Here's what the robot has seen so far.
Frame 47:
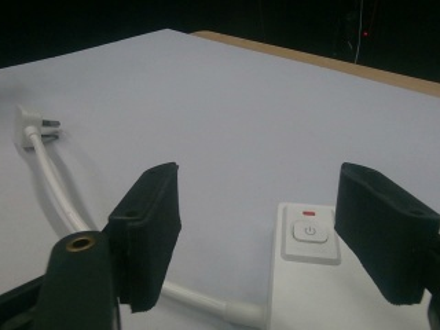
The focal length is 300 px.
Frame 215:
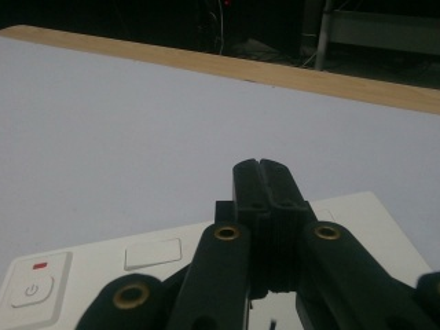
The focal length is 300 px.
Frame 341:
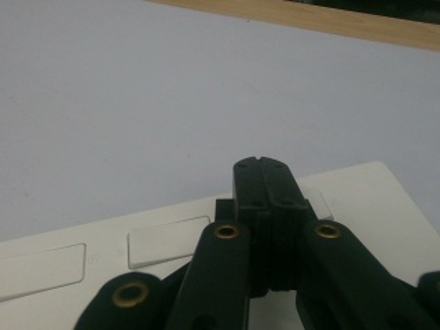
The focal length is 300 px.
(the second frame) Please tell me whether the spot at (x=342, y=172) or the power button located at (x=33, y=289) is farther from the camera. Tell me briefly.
The spot at (x=342, y=172) is further.
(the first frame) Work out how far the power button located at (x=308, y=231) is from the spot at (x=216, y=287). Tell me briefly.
Around 5.9 centimetres, point to point.
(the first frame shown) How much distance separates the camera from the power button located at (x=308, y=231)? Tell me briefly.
The camera is 15.9 centimetres from the power button located at (x=308, y=231).
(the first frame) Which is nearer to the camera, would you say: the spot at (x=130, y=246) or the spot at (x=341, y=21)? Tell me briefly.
The spot at (x=130, y=246) is closer to the camera.
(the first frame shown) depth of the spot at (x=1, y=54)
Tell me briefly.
The depth is 67.7 centimetres.
